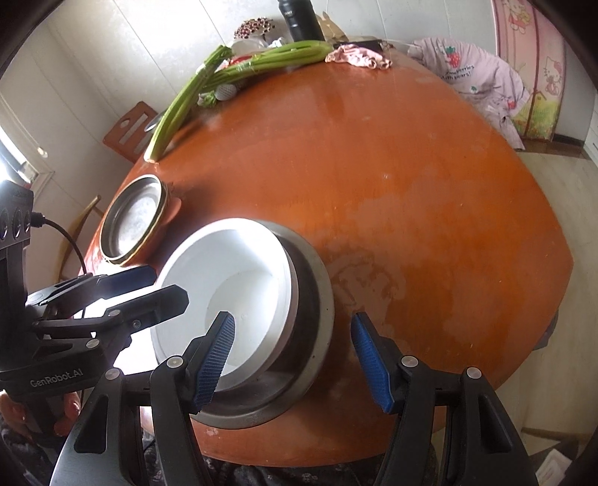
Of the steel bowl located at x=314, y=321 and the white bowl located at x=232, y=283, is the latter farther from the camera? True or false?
true
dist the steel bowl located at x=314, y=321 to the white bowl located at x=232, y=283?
Somewhere around 78 mm.
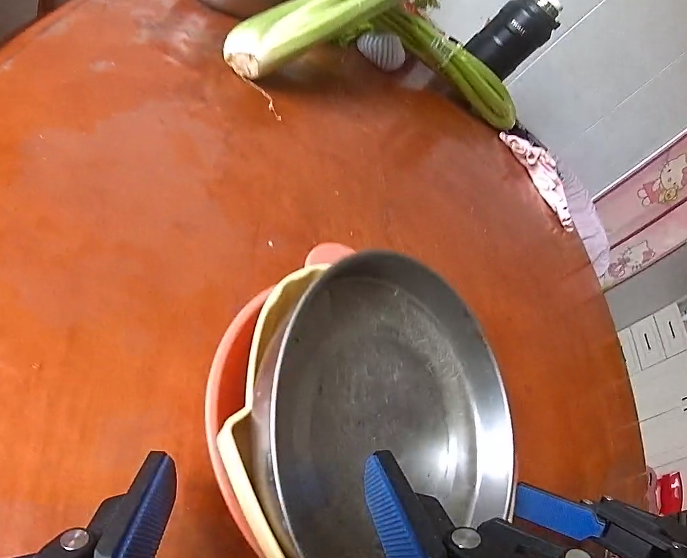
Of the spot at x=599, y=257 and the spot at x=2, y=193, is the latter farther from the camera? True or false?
false
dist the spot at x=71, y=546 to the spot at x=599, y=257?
Somewhere around 1565 mm.
